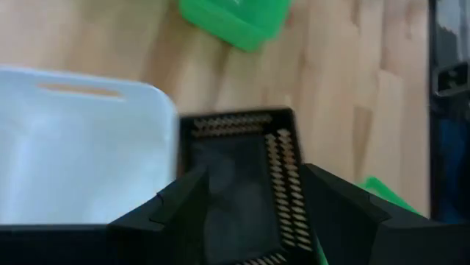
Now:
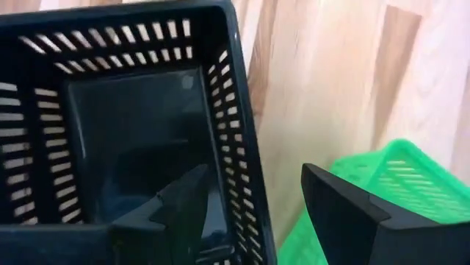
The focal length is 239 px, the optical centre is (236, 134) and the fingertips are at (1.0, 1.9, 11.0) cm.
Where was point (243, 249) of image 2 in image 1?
[290, 245]
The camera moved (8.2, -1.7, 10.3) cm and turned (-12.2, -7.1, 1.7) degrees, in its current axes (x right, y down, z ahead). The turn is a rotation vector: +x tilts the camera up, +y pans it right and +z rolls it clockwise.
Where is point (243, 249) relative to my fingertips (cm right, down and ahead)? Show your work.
In image 1: (290, 245)
Lens distortion: small
Without the rotation = (290, 245) rotated by (12.2, 7.1, -1.7) degrees = (320, 189)
Disparity in x = 320 - 243 = 77 px
Pixels from centre = 320 - 236 = 84 px
Depth = (focal length * move right - pixels from centre * move ahead) / disparity = (239 * 8.2 - 84 * 10.3) / 77 = (1959.8 - 865.2) / 77 = 1094.6 / 77 = 14.2 cm
Right of the camera = (x - centre x) * depth / focal length = (243 - 236) * 14.2 / 239 = 0.4 cm
Down from the camera = (y - centre y) * depth / focal length = (249 - 134) * 14.2 / 239 = 6.8 cm
Offset = (right, down, depth) - fingertips = (0.4, 6.8, 14.2) - (1.0, 1.9, 11.0) = (-0.6, 4.9, 3.2) cm
Between the fingers? no
